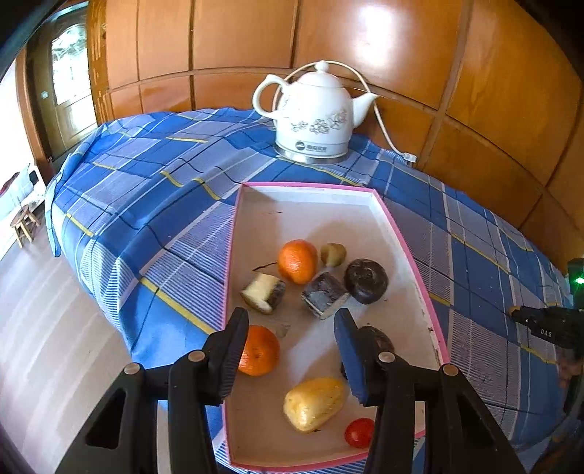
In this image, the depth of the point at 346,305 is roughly 21.0 cm.
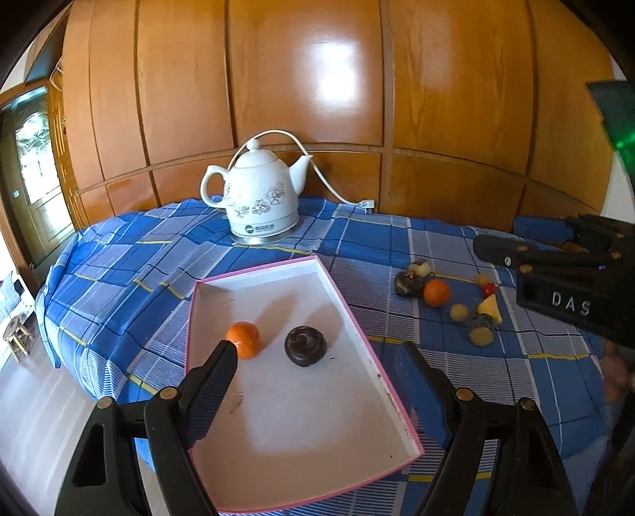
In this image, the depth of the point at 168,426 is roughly 5.4 cm.
